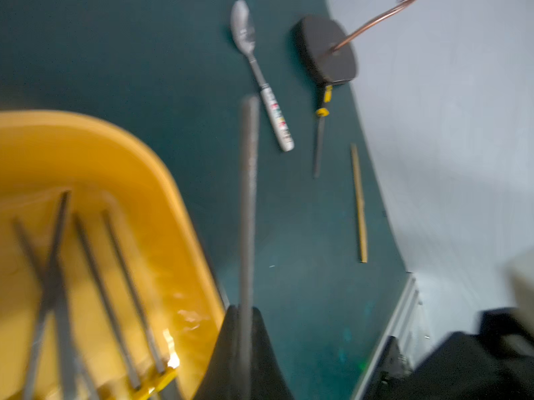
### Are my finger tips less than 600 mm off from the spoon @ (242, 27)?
Yes.

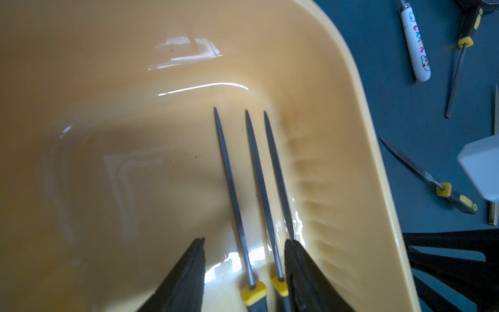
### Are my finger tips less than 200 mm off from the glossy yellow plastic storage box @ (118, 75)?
Yes.

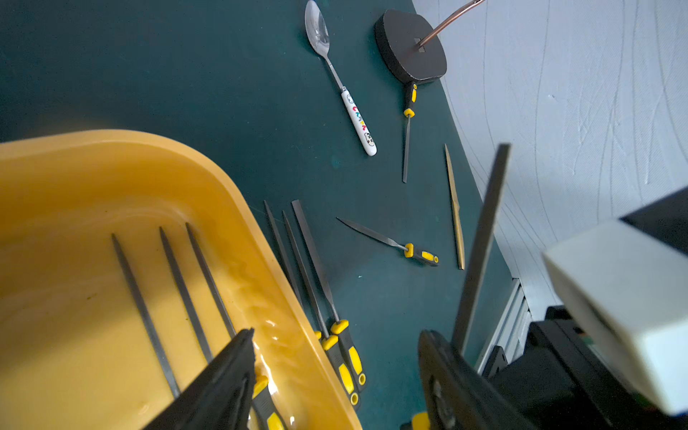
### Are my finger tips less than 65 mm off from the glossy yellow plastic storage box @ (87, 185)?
No.

